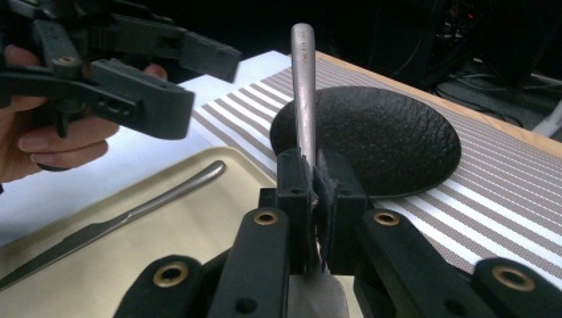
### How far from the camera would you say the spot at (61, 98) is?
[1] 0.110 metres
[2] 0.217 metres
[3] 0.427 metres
[1]

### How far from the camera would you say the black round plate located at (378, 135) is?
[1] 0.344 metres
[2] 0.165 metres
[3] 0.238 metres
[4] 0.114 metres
[1]

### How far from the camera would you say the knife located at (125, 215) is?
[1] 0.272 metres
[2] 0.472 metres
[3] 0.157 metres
[1]

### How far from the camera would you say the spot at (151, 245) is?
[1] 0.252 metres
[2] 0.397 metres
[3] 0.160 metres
[1]

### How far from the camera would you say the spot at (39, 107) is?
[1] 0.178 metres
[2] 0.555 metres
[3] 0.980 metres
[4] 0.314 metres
[1]

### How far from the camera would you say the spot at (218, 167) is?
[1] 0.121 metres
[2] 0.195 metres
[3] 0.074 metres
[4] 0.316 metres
[4]

